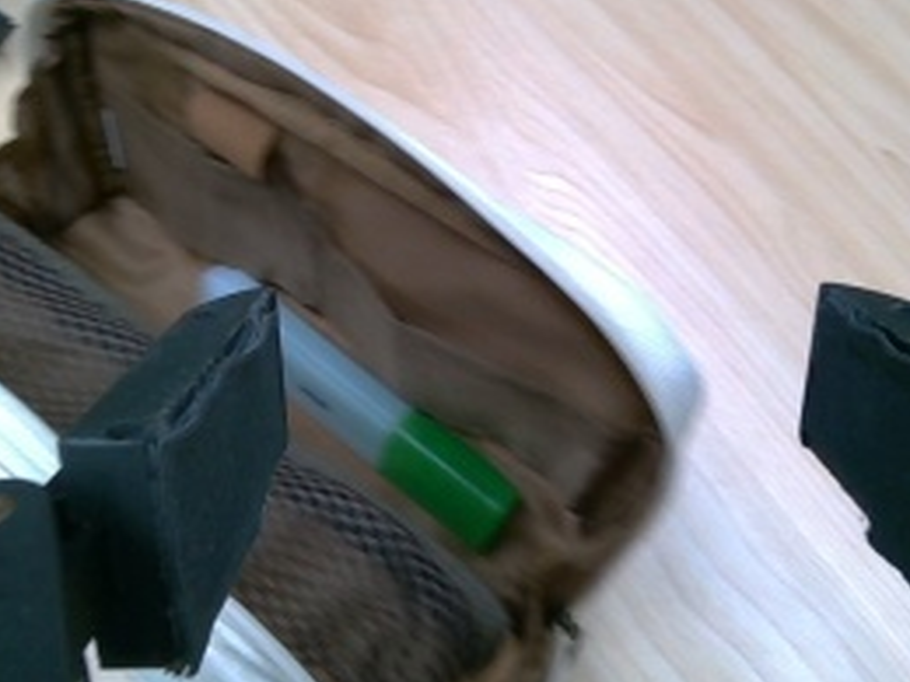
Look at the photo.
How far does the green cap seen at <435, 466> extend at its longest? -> 0.040 m
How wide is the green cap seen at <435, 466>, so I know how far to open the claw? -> 0.022 m
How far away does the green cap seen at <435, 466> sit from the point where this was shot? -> 0.213 m
